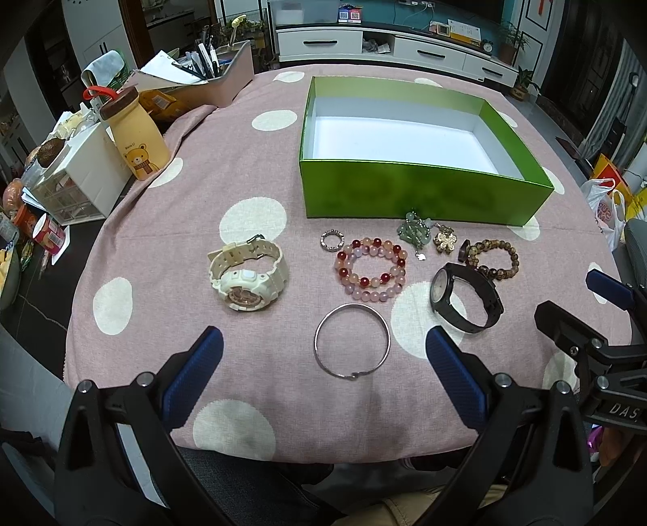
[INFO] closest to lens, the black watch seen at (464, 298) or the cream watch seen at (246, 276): cream watch
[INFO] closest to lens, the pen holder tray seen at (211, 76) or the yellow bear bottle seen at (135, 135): yellow bear bottle
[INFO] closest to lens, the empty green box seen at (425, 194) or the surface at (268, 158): empty green box seen at (425, 194)
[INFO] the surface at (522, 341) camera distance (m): 0.175
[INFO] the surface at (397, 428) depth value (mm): 152
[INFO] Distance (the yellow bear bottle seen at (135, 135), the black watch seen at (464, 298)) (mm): 441
